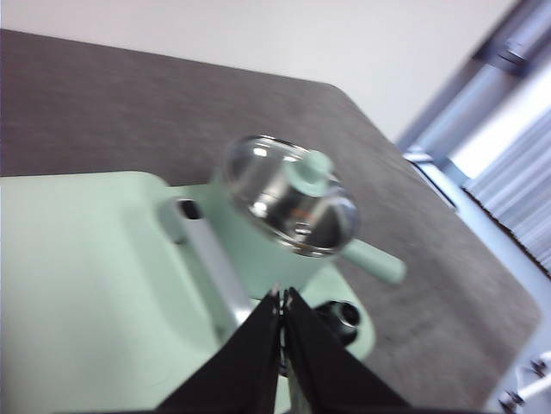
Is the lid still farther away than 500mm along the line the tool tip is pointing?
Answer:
no
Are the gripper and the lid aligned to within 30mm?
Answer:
no
